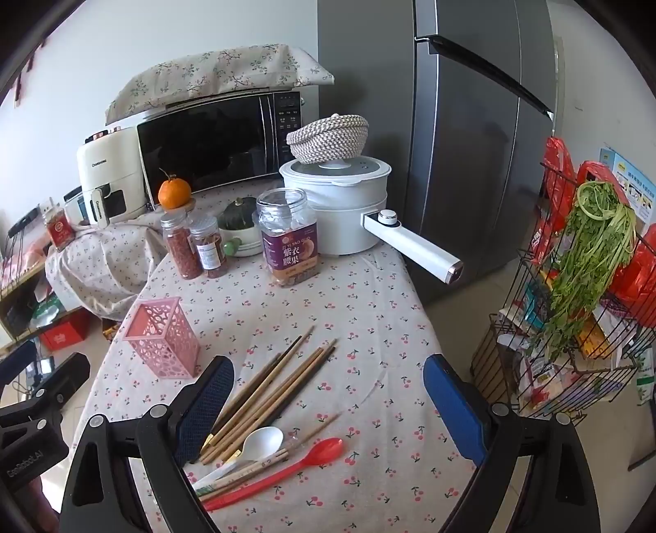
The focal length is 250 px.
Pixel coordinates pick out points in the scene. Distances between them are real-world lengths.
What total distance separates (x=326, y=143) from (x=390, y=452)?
49.7cm

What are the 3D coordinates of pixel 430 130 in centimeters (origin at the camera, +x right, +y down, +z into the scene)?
(21.7, -33.9, 43.6)

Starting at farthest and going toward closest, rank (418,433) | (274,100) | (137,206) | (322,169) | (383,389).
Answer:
(137,206), (274,100), (322,169), (383,389), (418,433)

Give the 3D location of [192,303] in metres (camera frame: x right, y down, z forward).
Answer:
(-0.266, 0.029, 0.436)

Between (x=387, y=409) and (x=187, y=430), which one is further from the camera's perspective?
(x=387, y=409)

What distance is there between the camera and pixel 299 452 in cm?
24.5

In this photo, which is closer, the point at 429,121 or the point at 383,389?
the point at 383,389

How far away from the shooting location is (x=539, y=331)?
322 millimetres

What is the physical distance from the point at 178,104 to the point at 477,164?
787 millimetres

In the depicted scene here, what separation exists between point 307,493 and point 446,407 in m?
0.22

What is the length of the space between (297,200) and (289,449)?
35.6 cm

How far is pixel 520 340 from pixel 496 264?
68.6cm

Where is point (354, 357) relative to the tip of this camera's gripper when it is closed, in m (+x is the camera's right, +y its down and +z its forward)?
(0.033, 0.062, 0.223)

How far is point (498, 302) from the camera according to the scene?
853 mm

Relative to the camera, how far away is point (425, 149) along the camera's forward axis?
472mm

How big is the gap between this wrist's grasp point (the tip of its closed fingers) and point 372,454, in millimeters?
193

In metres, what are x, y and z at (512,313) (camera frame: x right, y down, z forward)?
(0.401, 0.054, 0.449)

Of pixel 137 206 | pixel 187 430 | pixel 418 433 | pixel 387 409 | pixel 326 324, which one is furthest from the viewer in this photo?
pixel 137 206

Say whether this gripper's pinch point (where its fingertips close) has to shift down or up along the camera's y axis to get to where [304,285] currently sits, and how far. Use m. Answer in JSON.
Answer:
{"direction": "up", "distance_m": 0.041}

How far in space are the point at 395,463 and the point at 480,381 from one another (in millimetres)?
429

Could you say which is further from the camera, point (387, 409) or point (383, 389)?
point (383, 389)

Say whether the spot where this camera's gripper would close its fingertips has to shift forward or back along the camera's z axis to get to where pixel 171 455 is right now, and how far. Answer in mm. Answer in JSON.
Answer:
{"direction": "back", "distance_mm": 80}

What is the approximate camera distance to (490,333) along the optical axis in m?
0.51

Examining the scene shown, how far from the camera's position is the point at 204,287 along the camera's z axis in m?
0.47

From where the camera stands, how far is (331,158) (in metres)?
0.44

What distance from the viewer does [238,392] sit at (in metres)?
0.31

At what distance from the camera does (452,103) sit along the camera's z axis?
1.294 ft
